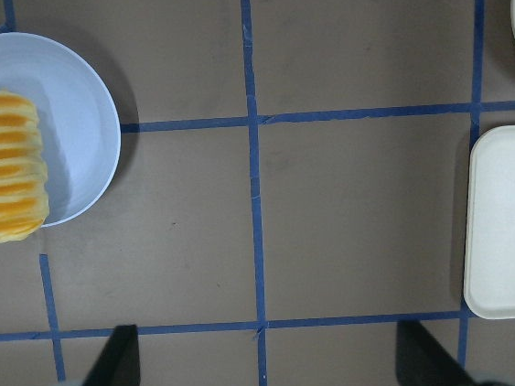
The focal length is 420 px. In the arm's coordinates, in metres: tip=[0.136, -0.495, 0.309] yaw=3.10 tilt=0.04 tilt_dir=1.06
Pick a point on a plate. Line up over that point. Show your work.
Plate: pixel (494, 242)
Going straight down, the gripper lands at: (250, 194)
Offset right in the picture ≈ 0.277 m
Offset up in the picture ≈ -0.060 m
Picture right, in the arm's axes = (cos(yaw), sin(yaw)) = (cos(3.10), sin(3.10)) = (-0.999, 0.042)
Picture up, in the arm's axes = (-sin(yaw), cos(yaw)) = (-0.042, -0.999)
Move = offset right * picture right + offset up * picture up = 0.277 * (-0.999, 0.042) + (-0.060) * (-0.042, -0.999) = (-0.274, 0.072) m
Goal = tip + move = (0.136, -0.495) + (-0.274, 0.072) = (-0.138, -0.423) m
Length of the move = sqrt((-0.274)^2 + 0.072^2) = 0.283 m
Lined up already (within 0.02 m)? 0.283 >= 0.02, so no
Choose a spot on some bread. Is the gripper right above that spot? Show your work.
Bread: pixel (10, 167)
Going straight down, the gripper lands at: (250, 194)
Offset right in the picture ≈ -0.237 m
Offset up in the picture ≈ 0.039 m
Picture right, in the arm's axes = (cos(yaw), sin(yaw)) = (cos(3.10), sin(3.10)) = (-0.999, 0.042)
Picture up, in the arm's axes = (-sin(yaw), cos(yaw)) = (-0.042, -0.999)
Move = offset right * picture right + offset up * picture up = -0.237 * (-0.999, 0.042) + 0.039 * (-0.042, -0.999) = (0.235, -0.049) m
Goal = tip + move = (0.136, -0.495) + (0.235, -0.049) = (0.371, -0.544) m
Length of the move = sqrt(0.235^2 + (-0.049)^2) = 0.240 m
Lined up (within 0.02 m)? 0.240 >= 0.02, so no
